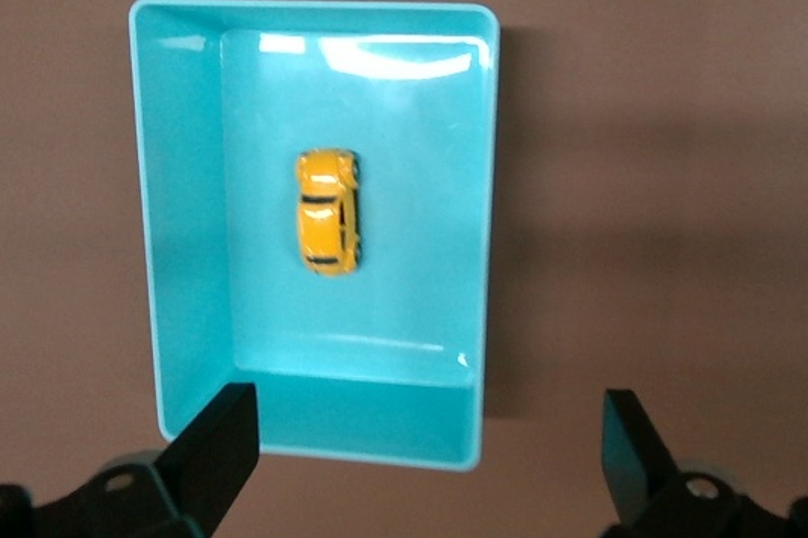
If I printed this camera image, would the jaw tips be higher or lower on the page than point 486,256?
The jaw tips are lower in the camera image.
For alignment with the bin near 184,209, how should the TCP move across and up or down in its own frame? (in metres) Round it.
Shift 0.21 metres left and 0.03 metres up.
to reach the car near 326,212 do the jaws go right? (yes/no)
No
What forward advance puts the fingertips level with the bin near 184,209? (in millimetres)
Looks like 286 millimetres.
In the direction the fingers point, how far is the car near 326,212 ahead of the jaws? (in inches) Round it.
12 inches in the pointing direction.
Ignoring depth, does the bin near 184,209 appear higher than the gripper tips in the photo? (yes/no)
Yes.
